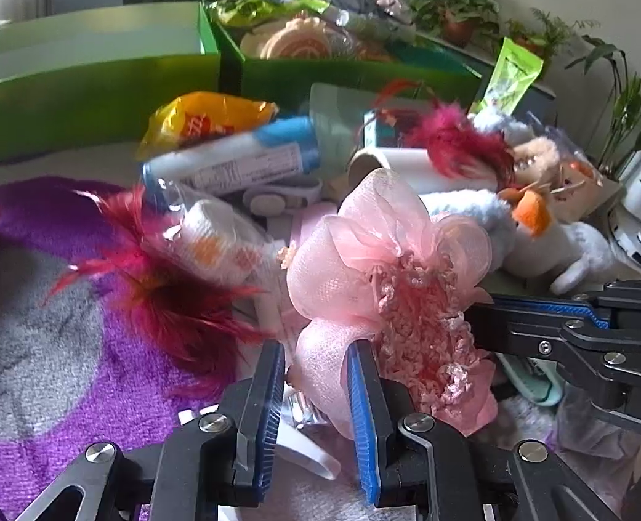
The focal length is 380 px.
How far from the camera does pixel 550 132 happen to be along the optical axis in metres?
1.181

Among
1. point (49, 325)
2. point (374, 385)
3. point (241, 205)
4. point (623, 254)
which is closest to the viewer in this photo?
point (374, 385)

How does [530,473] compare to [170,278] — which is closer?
[530,473]

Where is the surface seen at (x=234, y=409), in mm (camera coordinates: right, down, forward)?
(-21, 37, 88)

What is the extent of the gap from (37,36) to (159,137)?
295mm

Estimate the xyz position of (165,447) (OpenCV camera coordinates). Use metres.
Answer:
(-0.033, 0.040, 0.069)

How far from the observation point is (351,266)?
12.1cm

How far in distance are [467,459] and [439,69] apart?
40.1 centimetres

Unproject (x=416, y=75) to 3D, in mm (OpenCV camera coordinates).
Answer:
(93, -179, 329)

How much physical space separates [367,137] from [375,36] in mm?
168

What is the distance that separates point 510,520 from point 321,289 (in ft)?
0.280

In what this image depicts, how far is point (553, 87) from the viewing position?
1305 millimetres

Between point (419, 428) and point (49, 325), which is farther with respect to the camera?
point (49, 325)

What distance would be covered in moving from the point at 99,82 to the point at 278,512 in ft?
0.932

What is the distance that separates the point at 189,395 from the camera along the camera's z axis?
15.8 cm

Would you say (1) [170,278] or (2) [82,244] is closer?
(1) [170,278]

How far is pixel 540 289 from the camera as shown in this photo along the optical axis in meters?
0.223

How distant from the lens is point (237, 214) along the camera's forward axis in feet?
0.625

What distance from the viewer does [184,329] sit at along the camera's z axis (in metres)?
0.160

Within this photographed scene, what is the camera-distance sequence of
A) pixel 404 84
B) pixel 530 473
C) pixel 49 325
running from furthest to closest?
1. pixel 404 84
2. pixel 49 325
3. pixel 530 473

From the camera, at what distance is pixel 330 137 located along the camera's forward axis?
261 millimetres

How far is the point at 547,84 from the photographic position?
1.305 metres

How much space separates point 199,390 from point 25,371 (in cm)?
9.2
